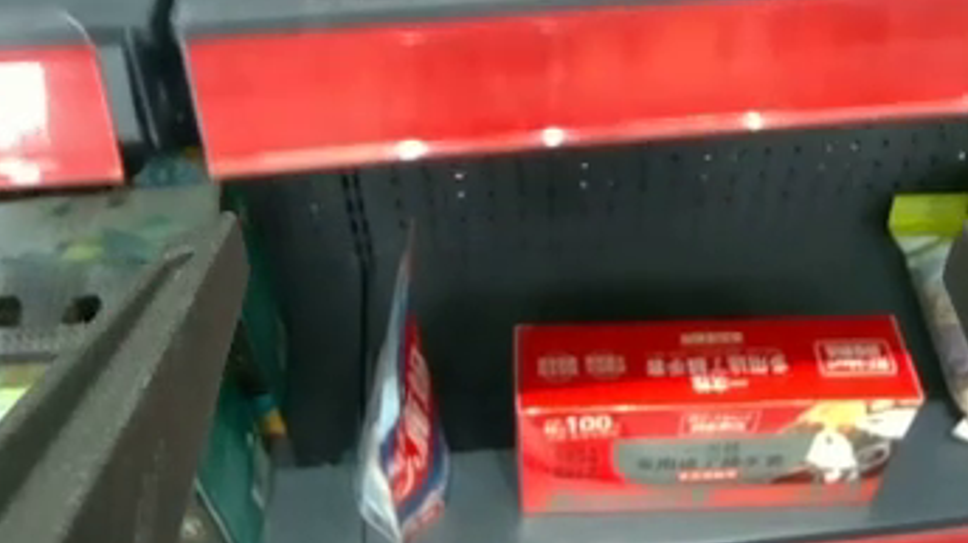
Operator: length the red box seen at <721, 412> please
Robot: I'd put the red box seen at <721, 412> at 23.7 cm.
